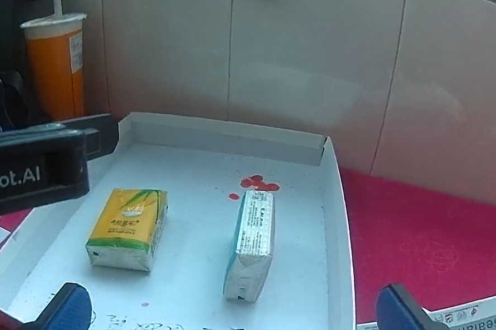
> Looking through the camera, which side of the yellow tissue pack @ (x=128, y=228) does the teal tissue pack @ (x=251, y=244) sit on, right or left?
right
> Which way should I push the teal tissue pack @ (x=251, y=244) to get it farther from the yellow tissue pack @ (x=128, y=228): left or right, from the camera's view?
right
